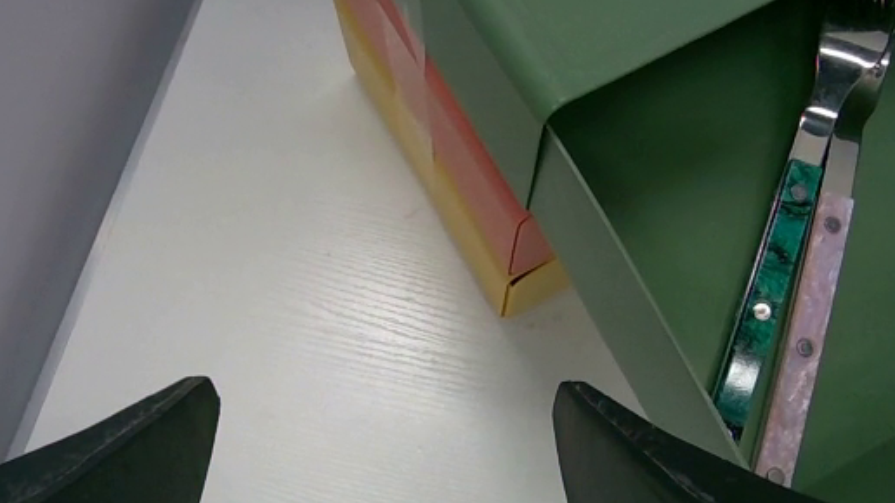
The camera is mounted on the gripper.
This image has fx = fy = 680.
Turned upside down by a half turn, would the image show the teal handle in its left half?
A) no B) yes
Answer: B)
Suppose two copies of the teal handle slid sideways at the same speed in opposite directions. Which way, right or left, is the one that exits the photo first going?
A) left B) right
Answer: B)
